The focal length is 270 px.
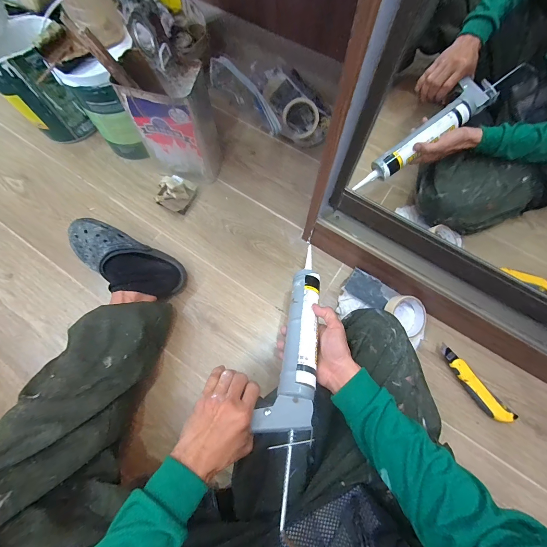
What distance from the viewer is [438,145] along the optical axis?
1.922 feet

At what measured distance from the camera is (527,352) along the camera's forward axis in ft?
1.68

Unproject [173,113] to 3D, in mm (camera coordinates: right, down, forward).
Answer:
(-188, -302, 517)

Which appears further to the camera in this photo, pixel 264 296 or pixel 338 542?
pixel 264 296

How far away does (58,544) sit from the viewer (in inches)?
11.46

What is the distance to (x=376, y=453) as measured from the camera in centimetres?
35.9

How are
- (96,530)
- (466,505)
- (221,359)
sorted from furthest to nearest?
(221,359) → (96,530) → (466,505)

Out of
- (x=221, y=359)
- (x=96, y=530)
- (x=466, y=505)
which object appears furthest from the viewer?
(x=221, y=359)

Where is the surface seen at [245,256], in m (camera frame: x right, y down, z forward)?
(-0.066, -0.040, 0.652)

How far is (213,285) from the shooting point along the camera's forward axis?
24.50 inches

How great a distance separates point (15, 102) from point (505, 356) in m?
1.23

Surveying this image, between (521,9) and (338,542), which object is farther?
(521,9)

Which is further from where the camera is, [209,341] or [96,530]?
[209,341]

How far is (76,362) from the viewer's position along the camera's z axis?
0.42m

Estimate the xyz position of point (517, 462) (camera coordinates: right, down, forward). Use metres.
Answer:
(0.459, 0.356, 0.515)

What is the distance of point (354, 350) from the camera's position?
0.46 m

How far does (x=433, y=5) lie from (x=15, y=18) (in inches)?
38.09

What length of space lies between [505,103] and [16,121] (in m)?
1.28

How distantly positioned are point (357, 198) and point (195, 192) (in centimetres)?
40.2

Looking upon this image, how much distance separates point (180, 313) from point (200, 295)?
5.7cm

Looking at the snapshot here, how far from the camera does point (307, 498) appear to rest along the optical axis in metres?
0.40

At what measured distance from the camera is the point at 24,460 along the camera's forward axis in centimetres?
32.3

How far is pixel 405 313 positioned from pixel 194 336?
1.489ft
